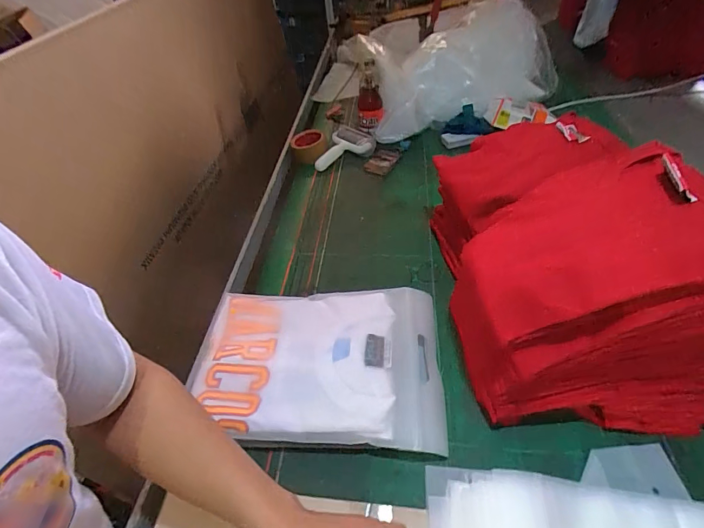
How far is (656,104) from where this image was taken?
1.19m

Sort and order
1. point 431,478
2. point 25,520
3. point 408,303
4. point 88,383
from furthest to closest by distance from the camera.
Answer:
1. point 408,303
2. point 431,478
3. point 88,383
4. point 25,520

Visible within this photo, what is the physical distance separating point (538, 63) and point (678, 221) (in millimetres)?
1038

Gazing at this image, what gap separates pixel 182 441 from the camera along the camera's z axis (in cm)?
37.3

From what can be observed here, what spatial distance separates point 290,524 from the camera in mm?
351

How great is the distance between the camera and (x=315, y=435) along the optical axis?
0.50m

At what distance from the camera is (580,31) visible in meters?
1.25

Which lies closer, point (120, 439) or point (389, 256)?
point (120, 439)

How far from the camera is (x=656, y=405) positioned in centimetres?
48.1

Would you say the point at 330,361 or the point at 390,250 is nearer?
the point at 330,361

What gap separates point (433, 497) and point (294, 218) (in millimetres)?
665

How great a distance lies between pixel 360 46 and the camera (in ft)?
4.20

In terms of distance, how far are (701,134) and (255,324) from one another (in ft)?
4.32

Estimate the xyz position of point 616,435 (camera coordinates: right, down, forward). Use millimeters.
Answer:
(343, 223, 500)

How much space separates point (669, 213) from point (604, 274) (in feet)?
0.32

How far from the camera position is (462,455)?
0.50 metres

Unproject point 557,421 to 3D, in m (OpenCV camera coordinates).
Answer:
(0.273, 0.210, 0.513)

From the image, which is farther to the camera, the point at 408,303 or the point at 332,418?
the point at 408,303

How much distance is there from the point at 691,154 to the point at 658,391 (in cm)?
97.3

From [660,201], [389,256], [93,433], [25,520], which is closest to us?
[25,520]

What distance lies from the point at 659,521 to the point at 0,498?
1.894 feet

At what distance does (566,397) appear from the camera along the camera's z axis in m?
0.48

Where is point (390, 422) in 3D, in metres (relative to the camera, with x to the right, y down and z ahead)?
(0.049, 0.204, 0.494)
